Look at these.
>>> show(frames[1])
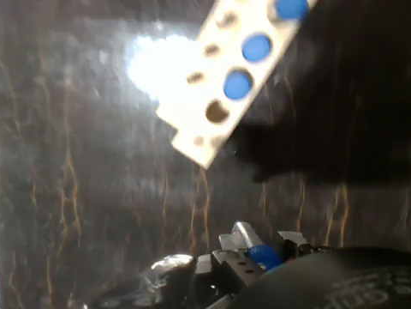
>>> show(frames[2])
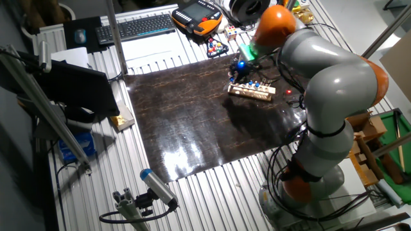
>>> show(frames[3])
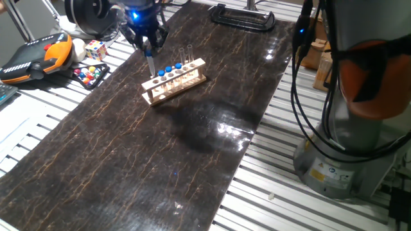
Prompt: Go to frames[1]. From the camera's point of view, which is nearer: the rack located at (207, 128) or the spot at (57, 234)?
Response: The rack located at (207, 128), by the look of it.

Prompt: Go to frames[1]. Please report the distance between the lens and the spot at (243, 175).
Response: The spot at (243, 175) sits about 0.413 metres away.

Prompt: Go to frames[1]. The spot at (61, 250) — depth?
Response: About 0.442 metres from the camera.

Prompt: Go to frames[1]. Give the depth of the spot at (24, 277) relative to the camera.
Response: 0.453 metres or so.

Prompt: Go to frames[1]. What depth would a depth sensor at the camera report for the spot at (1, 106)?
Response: About 0.406 metres from the camera.

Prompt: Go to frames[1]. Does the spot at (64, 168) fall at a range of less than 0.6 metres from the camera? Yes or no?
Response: Yes.

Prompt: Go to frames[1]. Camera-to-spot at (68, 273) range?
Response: I'd say 0.448 metres.

